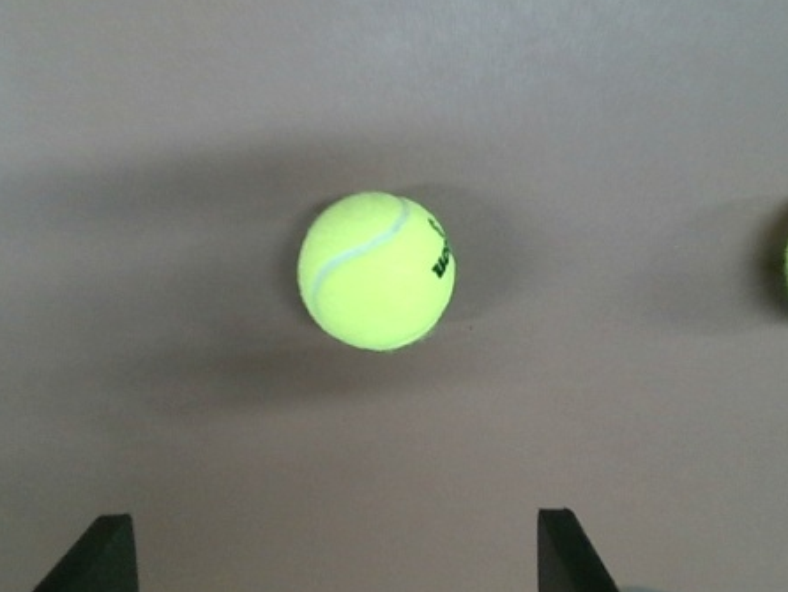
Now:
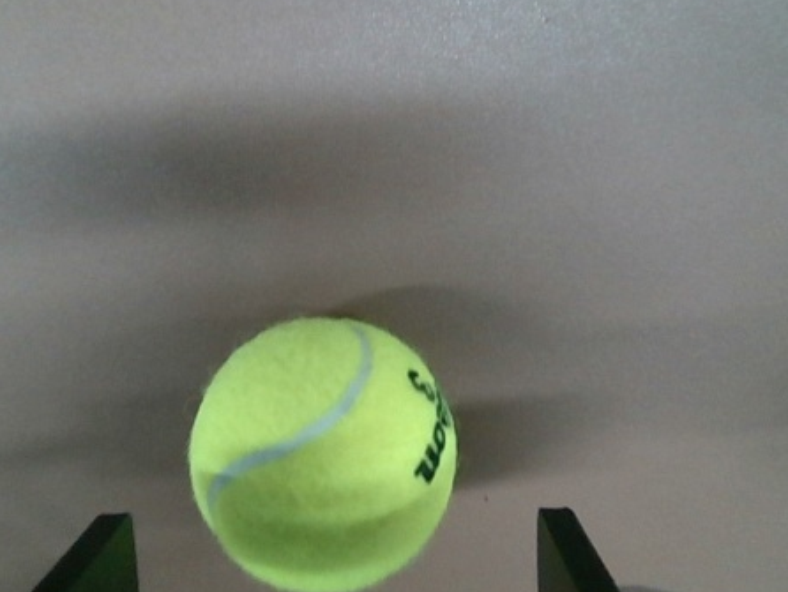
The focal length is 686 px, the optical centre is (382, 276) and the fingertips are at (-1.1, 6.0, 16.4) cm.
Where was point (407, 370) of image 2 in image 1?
[427, 218]
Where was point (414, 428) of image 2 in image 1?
[431, 247]
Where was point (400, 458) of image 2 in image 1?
[425, 256]
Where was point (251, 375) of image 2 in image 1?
[342, 213]
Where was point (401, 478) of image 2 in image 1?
[424, 272]
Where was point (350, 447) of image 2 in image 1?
[399, 246]
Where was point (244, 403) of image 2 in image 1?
[338, 228]
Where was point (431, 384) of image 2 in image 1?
[441, 229]
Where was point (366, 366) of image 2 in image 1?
[405, 212]
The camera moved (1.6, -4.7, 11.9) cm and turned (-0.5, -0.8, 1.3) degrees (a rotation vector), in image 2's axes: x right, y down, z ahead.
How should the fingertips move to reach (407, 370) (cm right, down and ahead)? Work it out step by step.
In image 1: (427, 218)
Lens distortion: small
With the camera's turn undone = (427, 218) rotated by (0.5, 0.8, -1.3) degrees = (435, 211)
Shift in y = 211 - 370 = -159 px
Pixels from centre = 211 - 276 = -65 px
Depth = (focal length * move down - pixels from centre * move ahead) / shift = (686 * (-4.7) - (-65) * 11.9) / (-159) = (-3224.2 - (-773.5)) / (-159) = -2450.7 / (-159) = 15.4 cm
Right of the camera = (x - centre x) * depth / focal length = (407 - 382) * 15.4 / 686 = 0.6 cm
Down from the camera = (y - centre y) * depth / focal length = (370 - 276) * 15.4 / 686 = 2.1 cm
From the fingertips = (right, down, depth) - fingertips = (0.6, 2.1, 15.4) - (-1.1, 6.0, 16.4) = (1.7, -3.9, -1.0) cm
Between the fingers? no
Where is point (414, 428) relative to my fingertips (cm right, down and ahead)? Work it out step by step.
In image 1: (431, 247)
Lens distortion: small
With the camera's turn undone = (431, 247) rotated by (0.5, 0.8, -1.3) degrees = (440, 240)
Shift in y = 240 - 428 = -188 px
Pixels from centre = 240 - 276 = -36 px
Depth = (focal length * move down - pixels from centre * move ahead) / shift = (686 * (-4.7) - (-36) * 11.9) / (-188) = (-3224.2 - (-428.4)) / (-188) = -2795.8 / (-188) = 14.9 cm
Right of the camera = (x - centre x) * depth / focal length = (414 - 382) * 14.9 / 686 = 0.7 cm
Down from the camera = (y - centre y) * depth / focal length = (428 - 276) * 14.9 / 686 = 3.3 cm
From the fingertips = (right, down, depth) - fingertips = (0.7, 3.3, 14.9) - (-1.1, 6.0, 16.4) = (1.8, -2.7, -1.5) cm
Between the fingers? no
